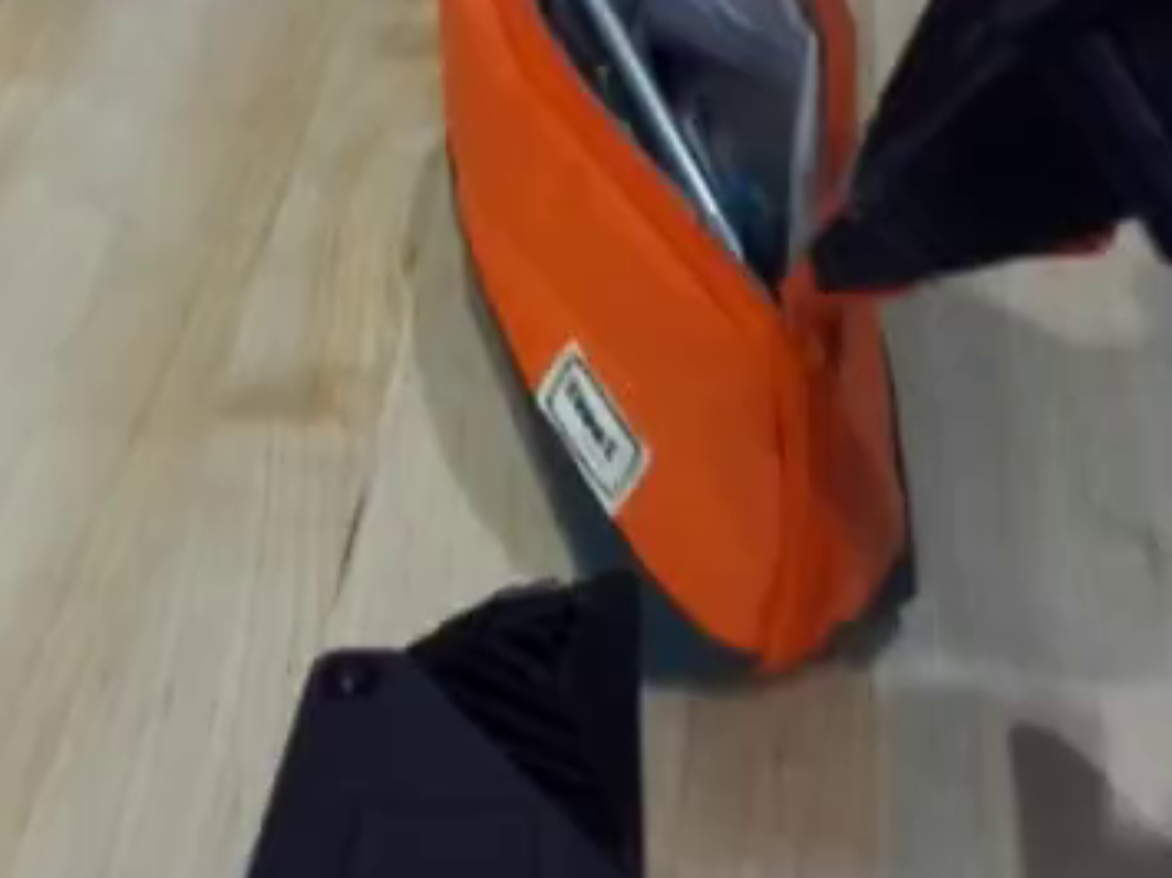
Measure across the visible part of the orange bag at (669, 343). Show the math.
Real span ~ 15.5 cm
Opposite edges: (447, 116), (890, 569)
Span in pixels = sqrt((890 - 447)**2 + (569 - 116)**2) = 634 px
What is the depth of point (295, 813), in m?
0.136
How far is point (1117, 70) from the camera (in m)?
0.131
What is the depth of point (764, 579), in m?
0.251
